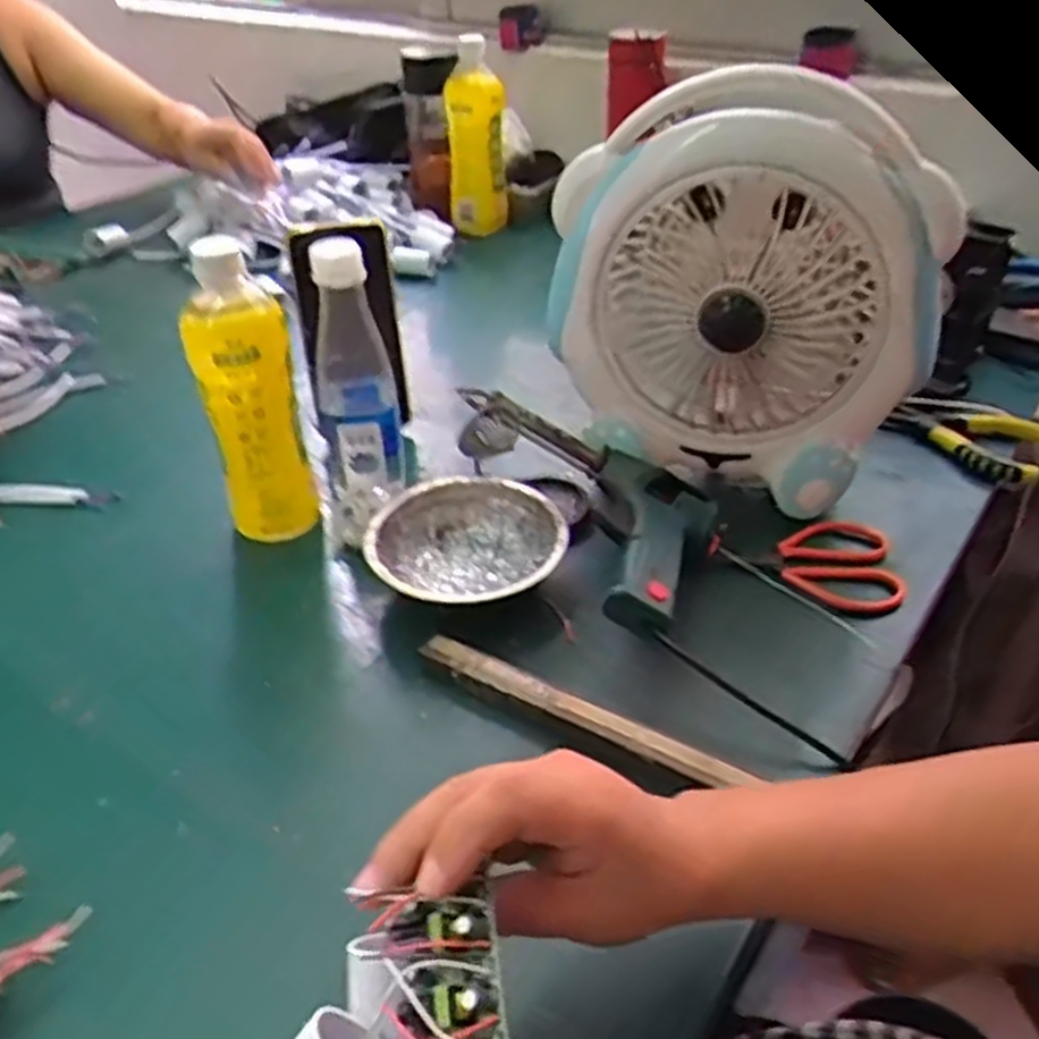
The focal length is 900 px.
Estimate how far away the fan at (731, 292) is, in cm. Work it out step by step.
Endpoints: (794, 65), (794, 519)
Actual size ≈ 30.9 cm
Apparent size = 519 - 65 = 454 px
Depth = focal length · actual size / apparent size = 900 · 30.9 / 454 = 61.3 cm
